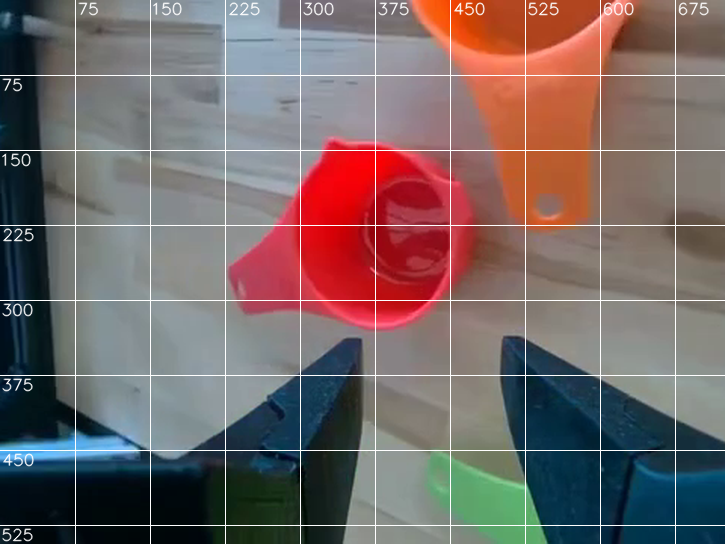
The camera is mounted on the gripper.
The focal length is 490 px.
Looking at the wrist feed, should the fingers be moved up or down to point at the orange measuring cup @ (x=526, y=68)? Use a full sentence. Aiming the end effector at the orange measuring cup @ (x=526, y=68) requires, in the camera image, a move up.
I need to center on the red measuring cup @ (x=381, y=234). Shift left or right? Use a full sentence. In this image, the red measuring cup @ (x=381, y=234) sits on the gripper's left.
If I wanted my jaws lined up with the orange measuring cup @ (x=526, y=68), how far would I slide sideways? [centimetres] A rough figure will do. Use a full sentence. Taken left-right from the claw, the orange measuring cup @ (x=526, y=68) is located 3 centimetres to the right.
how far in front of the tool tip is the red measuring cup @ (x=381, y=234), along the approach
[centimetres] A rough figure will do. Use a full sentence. Along the gripper's pointing direction, the red measuring cup @ (x=381, y=234) lies ahead of the fingertips by 15 centimetres.
